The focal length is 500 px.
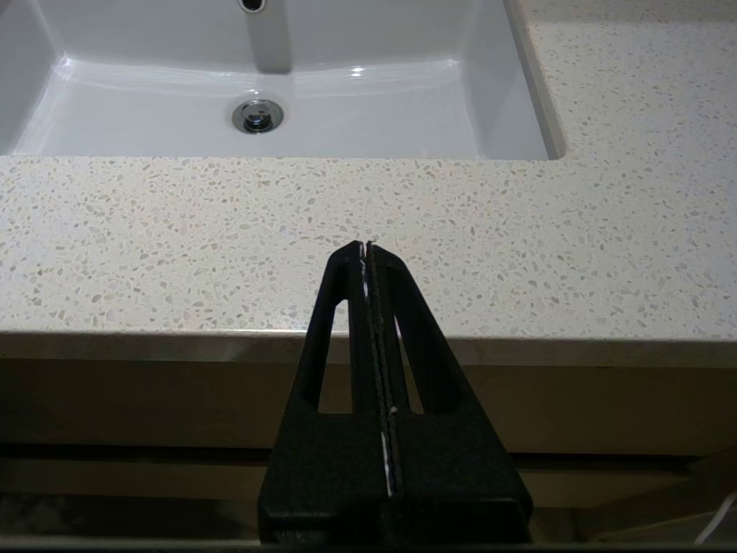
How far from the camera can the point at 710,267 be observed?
0.766 ft

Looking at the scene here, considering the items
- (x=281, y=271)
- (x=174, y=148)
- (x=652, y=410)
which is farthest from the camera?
(x=174, y=148)

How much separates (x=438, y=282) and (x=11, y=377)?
23.0 cm

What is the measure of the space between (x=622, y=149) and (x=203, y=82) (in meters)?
0.38

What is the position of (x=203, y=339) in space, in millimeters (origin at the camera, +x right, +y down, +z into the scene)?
(-68, 26, 199)

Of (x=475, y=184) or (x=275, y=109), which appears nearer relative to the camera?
(x=475, y=184)

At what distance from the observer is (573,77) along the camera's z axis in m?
0.32

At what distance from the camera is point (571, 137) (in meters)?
0.28

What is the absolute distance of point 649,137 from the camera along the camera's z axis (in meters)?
0.29

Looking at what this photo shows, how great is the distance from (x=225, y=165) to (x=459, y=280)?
13.5 centimetres

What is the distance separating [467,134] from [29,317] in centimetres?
36.7

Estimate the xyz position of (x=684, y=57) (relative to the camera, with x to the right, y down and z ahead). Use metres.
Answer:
(0.206, -0.143, 0.337)

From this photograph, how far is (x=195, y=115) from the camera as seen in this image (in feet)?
1.47

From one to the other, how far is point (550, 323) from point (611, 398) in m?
0.10

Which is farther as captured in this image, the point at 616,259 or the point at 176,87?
the point at 176,87

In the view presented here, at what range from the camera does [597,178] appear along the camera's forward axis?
0.867 feet

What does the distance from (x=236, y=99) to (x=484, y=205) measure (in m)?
0.31

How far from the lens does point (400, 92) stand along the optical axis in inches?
18.65

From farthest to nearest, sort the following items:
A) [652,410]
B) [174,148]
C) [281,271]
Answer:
1. [174,148]
2. [652,410]
3. [281,271]

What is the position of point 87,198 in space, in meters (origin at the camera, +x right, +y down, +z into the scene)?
(-0.140, -0.039, 0.236)

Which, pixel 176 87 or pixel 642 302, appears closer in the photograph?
pixel 642 302

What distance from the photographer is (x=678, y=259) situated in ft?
0.77

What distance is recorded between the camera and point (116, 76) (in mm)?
462
